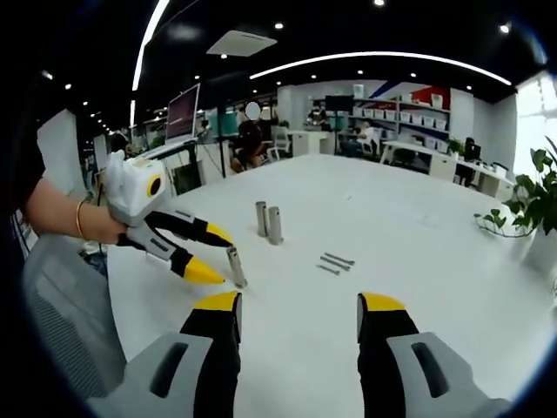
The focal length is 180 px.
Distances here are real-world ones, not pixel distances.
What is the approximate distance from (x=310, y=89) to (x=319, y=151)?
113.09 inches

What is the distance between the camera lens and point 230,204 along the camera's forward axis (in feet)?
1.570

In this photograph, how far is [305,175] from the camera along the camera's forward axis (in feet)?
2.291

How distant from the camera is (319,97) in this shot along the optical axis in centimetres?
487.3

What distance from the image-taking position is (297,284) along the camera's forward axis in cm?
24.0

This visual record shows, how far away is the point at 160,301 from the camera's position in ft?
0.634

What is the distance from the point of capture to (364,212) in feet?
1.378

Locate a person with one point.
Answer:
(252, 130)

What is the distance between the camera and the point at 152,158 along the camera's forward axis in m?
0.499

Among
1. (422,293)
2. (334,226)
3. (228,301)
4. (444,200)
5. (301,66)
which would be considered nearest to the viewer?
(228,301)

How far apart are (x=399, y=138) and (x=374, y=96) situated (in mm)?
1481

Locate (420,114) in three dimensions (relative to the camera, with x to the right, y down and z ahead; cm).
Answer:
(350.3, -263.6, 348.4)

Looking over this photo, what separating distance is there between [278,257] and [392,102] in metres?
5.498

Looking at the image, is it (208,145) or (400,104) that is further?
(400,104)

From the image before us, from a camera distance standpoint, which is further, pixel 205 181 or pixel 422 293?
pixel 205 181

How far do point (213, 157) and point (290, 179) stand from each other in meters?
1.697

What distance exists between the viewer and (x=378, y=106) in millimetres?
4149

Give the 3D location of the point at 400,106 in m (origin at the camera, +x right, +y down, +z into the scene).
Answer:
(3.036, -2.912, 3.762)
